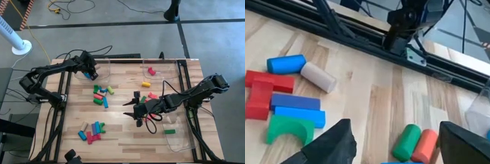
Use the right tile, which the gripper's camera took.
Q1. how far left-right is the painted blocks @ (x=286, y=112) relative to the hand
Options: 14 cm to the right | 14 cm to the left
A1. 14 cm to the left

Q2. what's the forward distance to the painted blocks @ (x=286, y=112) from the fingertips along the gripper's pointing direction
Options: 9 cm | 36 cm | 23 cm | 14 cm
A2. 23 cm

